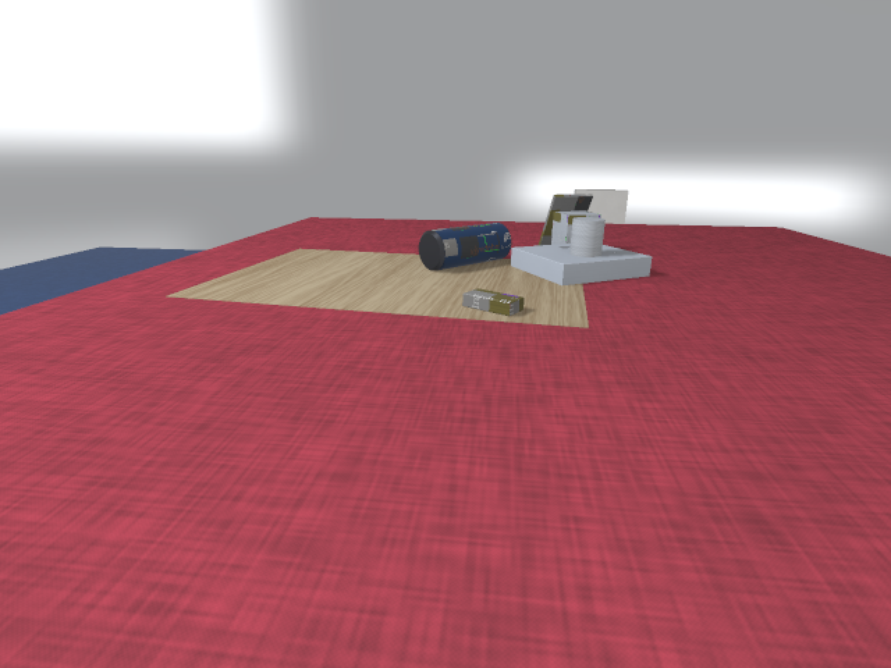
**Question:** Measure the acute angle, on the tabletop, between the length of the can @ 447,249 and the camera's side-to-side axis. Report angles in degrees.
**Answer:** around 41 deg

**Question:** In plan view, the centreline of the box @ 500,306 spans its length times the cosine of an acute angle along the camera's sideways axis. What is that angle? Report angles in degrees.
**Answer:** around 38 deg

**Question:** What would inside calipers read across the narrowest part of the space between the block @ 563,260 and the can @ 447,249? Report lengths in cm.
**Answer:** around 2 centimetres

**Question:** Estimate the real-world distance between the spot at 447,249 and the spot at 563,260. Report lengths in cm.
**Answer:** around 14 centimetres

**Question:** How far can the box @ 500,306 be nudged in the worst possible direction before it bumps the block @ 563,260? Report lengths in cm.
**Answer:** around 12 centimetres

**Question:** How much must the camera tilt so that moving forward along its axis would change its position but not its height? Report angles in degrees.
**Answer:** around 20 deg

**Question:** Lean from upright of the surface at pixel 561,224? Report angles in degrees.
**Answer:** around 1 deg

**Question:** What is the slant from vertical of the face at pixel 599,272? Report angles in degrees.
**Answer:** around 0 deg

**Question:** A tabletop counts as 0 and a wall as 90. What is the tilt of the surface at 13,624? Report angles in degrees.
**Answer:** around 0 deg

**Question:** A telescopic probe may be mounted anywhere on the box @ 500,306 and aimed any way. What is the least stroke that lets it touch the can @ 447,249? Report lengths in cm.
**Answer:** around 13 centimetres

